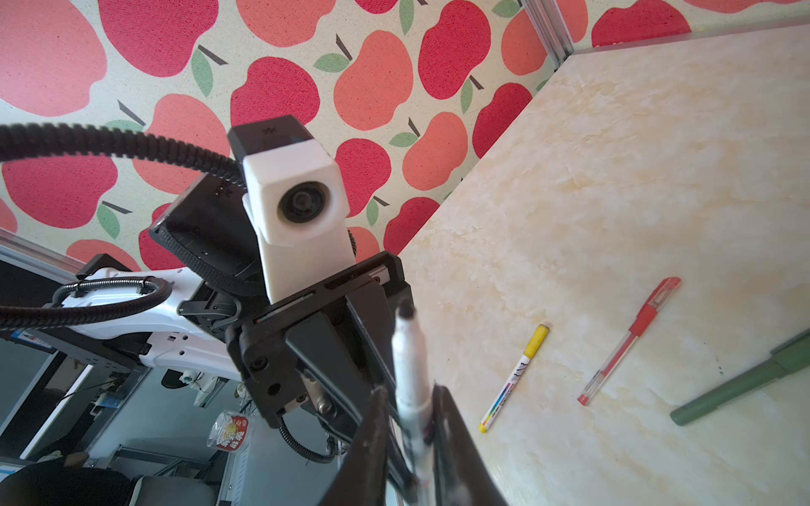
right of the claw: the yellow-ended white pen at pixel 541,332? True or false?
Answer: True.
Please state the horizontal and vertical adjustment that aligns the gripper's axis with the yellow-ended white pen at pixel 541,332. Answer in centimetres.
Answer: 16.2 cm to the right, then 15.7 cm down.
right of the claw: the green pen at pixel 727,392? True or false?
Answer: True.
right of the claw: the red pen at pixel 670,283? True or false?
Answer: True.
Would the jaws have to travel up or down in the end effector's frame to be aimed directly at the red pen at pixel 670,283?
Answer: Down.
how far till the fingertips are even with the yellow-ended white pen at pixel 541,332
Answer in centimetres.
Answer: 20.3 cm.
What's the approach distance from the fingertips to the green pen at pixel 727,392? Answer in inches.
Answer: 3.5 in.
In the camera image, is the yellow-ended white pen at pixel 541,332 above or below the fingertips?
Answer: Above.
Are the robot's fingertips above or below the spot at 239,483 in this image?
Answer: Above.
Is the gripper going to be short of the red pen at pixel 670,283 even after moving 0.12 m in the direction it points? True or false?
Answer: True.
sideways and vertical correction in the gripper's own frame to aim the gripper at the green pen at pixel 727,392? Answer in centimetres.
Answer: 24.9 cm to the right, then 10.8 cm down.
